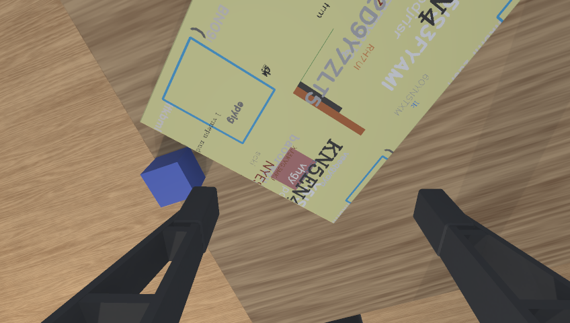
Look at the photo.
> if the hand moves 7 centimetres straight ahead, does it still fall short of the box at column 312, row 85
Yes.
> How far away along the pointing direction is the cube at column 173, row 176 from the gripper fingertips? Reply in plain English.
To be level with the cube at column 173, row 176, the gripper must still advance 10.3 centimetres.
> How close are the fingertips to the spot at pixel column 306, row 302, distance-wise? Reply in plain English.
The distance separating the spot at pixel column 306, row 302 from the fingertips is 25.5 centimetres.
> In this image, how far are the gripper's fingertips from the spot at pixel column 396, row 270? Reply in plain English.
The gap between the jaw tips and the spot at pixel column 396, row 270 is about 24.1 centimetres.
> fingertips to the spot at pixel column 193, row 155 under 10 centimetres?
No.
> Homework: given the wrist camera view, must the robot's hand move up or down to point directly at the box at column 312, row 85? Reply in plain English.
In the wrist camera image, pointing straight at the box at column 312, row 85 requires the gripper to move up.
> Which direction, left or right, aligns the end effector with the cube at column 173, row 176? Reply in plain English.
The cube at column 173, row 176 is positioned to the gripper's left.
